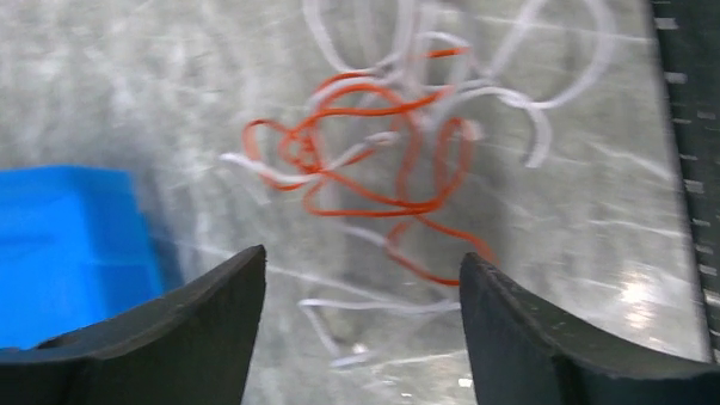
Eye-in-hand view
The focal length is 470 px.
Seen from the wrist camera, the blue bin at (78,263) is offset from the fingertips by 11 cm left.
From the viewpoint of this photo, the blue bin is 18 cm away.
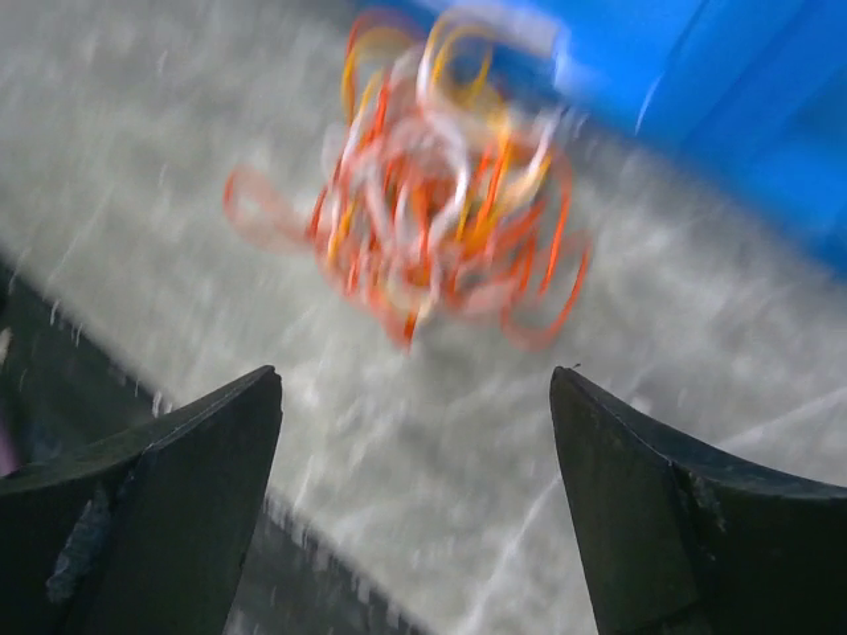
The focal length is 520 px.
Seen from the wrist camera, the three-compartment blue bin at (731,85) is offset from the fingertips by 7 cm right.
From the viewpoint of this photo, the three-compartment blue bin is 11 cm away.
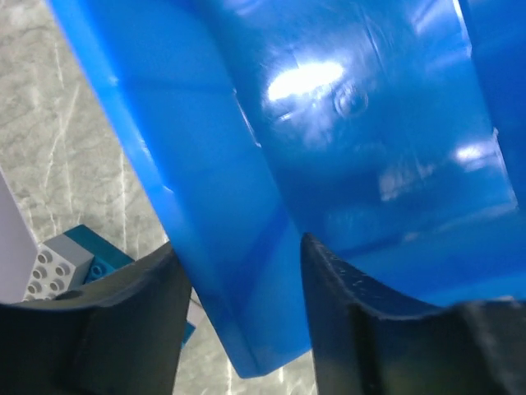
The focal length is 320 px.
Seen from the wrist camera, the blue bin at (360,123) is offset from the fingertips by 6 cm right.
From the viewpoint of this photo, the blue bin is 19 cm away.
